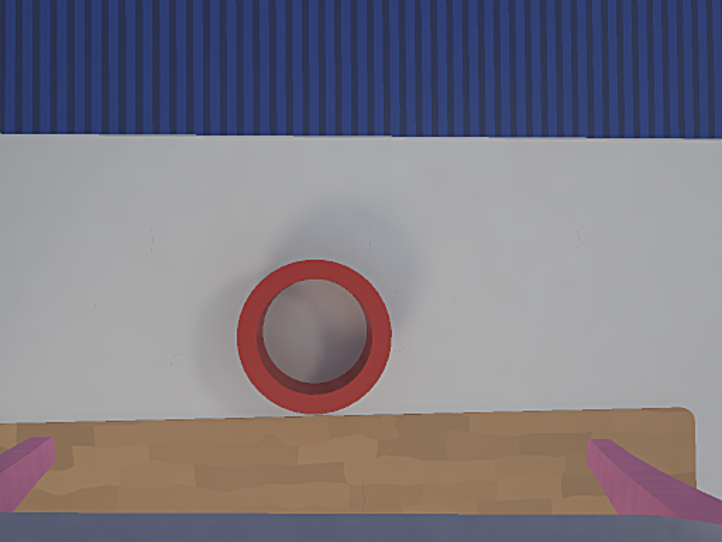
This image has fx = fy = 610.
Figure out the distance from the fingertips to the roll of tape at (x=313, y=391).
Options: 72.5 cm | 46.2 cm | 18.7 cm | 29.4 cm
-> 29.4 cm
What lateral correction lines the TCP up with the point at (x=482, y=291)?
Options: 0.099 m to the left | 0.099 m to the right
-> 0.099 m to the right
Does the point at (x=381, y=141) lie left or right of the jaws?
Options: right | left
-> right
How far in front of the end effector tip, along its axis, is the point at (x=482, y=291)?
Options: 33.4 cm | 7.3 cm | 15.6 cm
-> 33.4 cm
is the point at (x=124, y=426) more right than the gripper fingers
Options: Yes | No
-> No
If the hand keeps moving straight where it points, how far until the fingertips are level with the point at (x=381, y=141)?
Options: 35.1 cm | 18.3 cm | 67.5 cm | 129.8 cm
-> 35.1 cm
